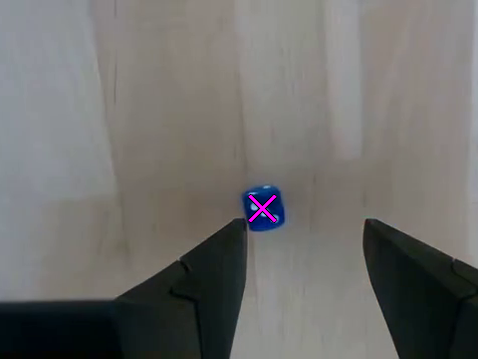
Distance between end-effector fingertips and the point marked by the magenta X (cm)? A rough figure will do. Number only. 2
